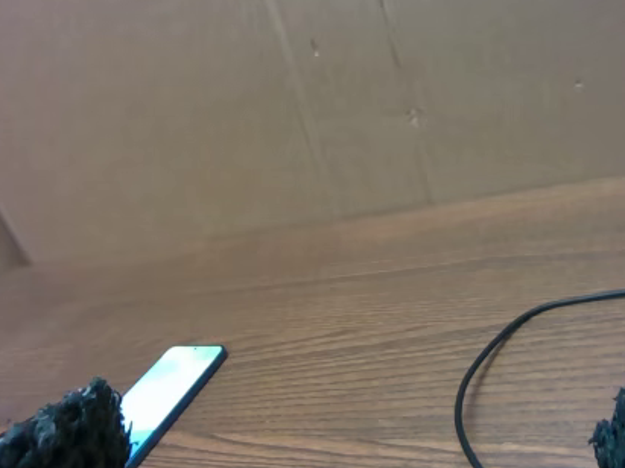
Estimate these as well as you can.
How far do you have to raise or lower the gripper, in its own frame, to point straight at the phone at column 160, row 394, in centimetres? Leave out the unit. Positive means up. -24.1
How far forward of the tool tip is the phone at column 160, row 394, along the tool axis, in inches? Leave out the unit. 10.3
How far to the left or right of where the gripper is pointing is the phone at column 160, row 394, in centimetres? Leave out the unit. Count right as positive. -19.1
